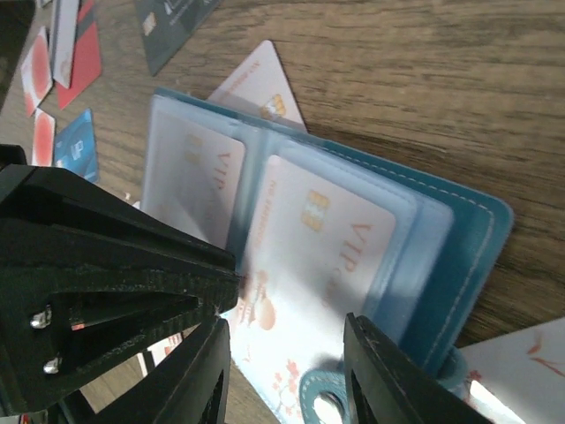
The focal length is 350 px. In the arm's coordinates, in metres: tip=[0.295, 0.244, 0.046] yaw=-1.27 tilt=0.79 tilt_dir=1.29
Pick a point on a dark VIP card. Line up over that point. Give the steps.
Dark VIP card: at (168, 21)
Where the gripper would land: (320, 320)
Offset right in the picture ~ -0.103 m
Offset up in the picture ~ 0.130 m
Picture right, in the arm's axes = (cos(yaw), sin(yaw)) = (cos(-1.27), sin(-1.27)) = (0.296, -0.955)
Picture up, in the arm's axes = (-sin(yaw), cos(yaw)) = (0.955, 0.296)
Move = offset right * picture right + offset up * picture up = -0.103 * (0.296, -0.955) + 0.130 * (0.955, 0.296) = (0.094, 0.137) m
New position = tip + move = (0.295, 0.244) + (0.094, 0.137) = (0.389, 0.381) m
Length of the move = sqrt(0.094**2 + 0.137**2) = 0.166 m
Lined up already (within 0.02 m)? 0.166 >= 0.02, so no
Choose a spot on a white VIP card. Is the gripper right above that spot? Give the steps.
White VIP card: at (256, 90)
Where the gripper would land: (320, 320)
Offset right in the picture ~ -0.041 m
Offset up in the picture ~ 0.082 m
Picture right, in the arm's axes = (cos(yaw), sin(yaw)) = (cos(-1.27), sin(-1.27)) = (0.296, -0.955)
Picture up, in the arm's axes = (-sin(yaw), cos(yaw)) = (0.955, 0.296)
Move = offset right * picture right + offset up * picture up = -0.041 * (0.296, -0.955) + 0.082 * (0.955, 0.296) = (0.066, 0.063) m
New position = tip + move = (0.295, 0.244) + (0.066, 0.063) = (0.361, 0.307) m
Length of the move = sqrt(0.066**2 + 0.063**2) = 0.091 m
Lined up (within 0.02 m)? 0.091 >= 0.02, so no
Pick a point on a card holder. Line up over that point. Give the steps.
Card holder: at (452, 227)
Where the gripper would land: (320, 320)
Offset right in the picture ~ 0.037 m
Offset up in the picture ~ 0.031 m
Picture right, in the arm's axes = (cos(yaw), sin(yaw)) = (cos(-1.27), sin(-1.27)) = (0.296, -0.955)
Picture up, in the arm's axes = (-sin(yaw), cos(yaw)) = (0.955, 0.296)
Move = offset right * picture right + offset up * picture up = 0.037 * (0.296, -0.955) + 0.031 * (0.955, 0.296) = (0.041, -0.026) m
New position = tip + move = (0.295, 0.244) + (0.041, -0.026) = (0.336, 0.218) m
Length of the move = sqrt(0.041**2 + (-0.026)**2) = 0.049 m
Lined up already (within 0.02 m)? 0.049 >= 0.02, so no
